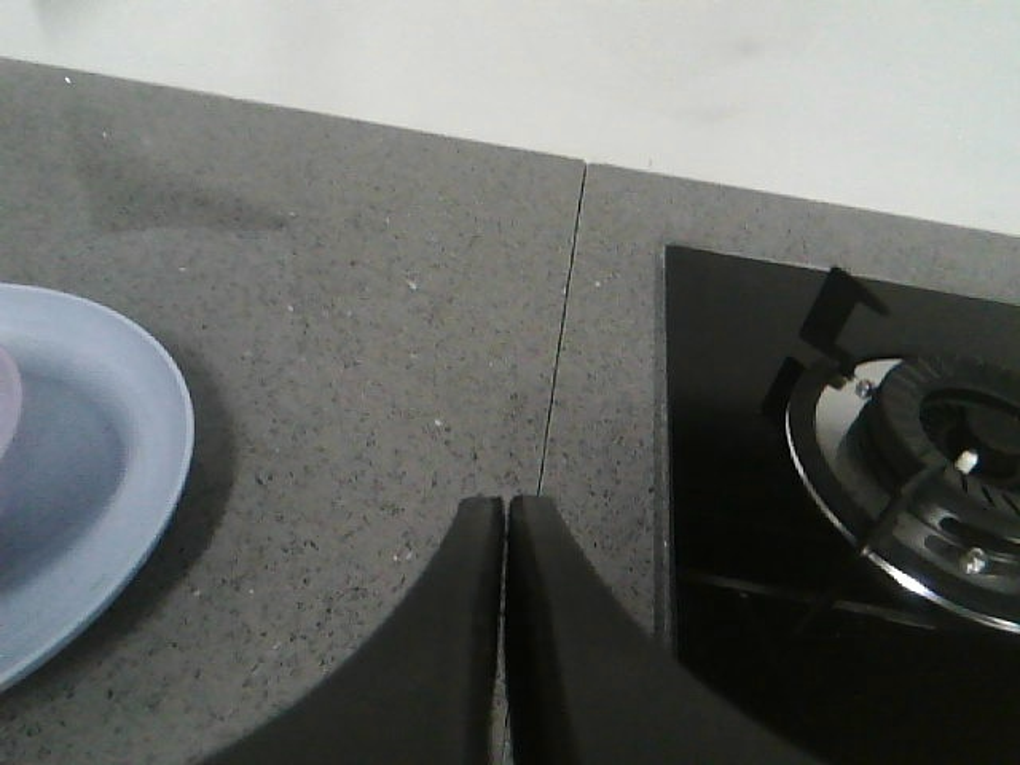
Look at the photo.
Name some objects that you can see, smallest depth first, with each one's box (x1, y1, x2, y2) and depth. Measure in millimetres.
light blue plate: [0, 284, 194, 690], 327 mm
black gas stove: [666, 247, 1020, 763], 376 mm

